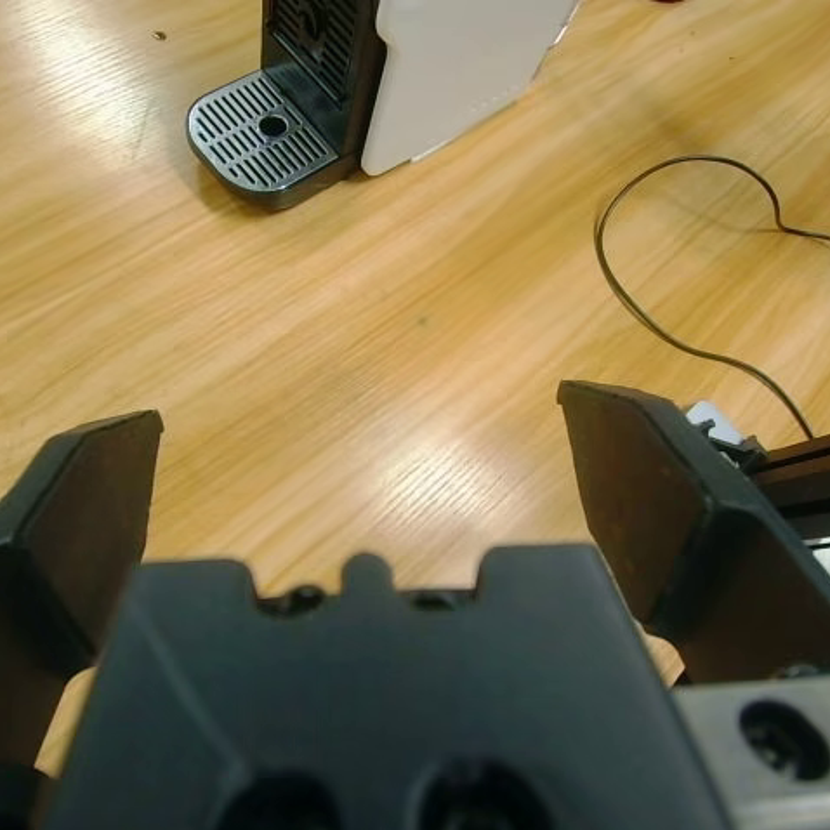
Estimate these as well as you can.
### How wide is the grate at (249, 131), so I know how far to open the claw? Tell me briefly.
81 millimetres

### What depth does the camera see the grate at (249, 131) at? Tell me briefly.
About 334 millimetres from the camera.

